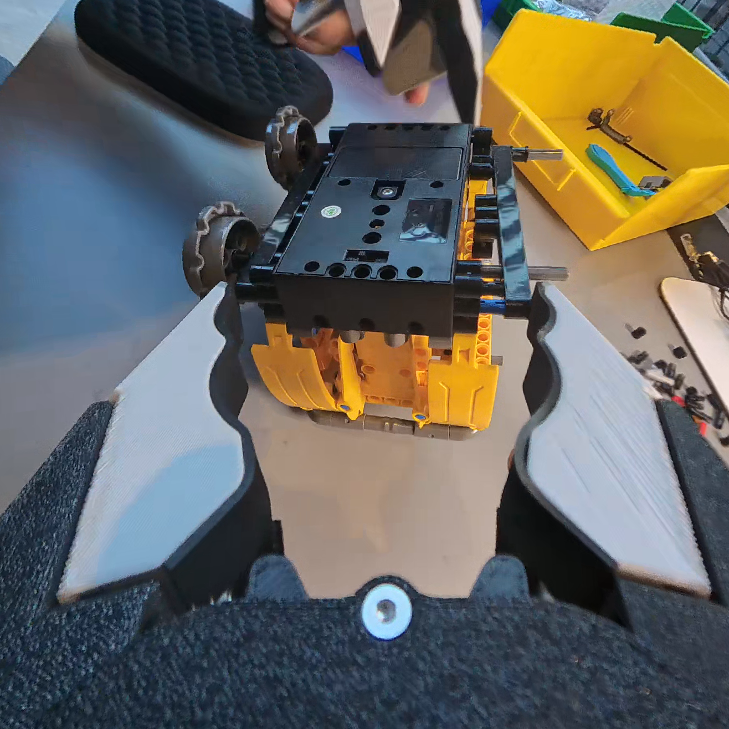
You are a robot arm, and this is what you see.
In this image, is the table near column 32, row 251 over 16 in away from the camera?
No
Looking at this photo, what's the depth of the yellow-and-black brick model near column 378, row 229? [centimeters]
14.5
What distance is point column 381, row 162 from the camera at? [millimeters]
171
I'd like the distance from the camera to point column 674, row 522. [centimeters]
6.5
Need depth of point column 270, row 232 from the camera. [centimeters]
15.5
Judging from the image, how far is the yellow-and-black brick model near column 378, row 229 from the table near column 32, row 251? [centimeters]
19.2
